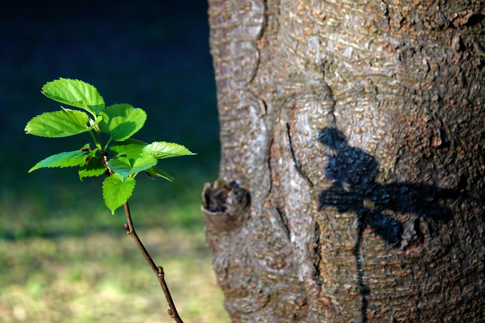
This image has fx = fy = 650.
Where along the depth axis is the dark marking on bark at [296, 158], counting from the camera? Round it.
25 inches
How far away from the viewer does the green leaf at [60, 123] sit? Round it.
19 inches
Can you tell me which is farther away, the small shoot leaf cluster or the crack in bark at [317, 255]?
the crack in bark
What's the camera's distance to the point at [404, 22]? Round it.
23 inches
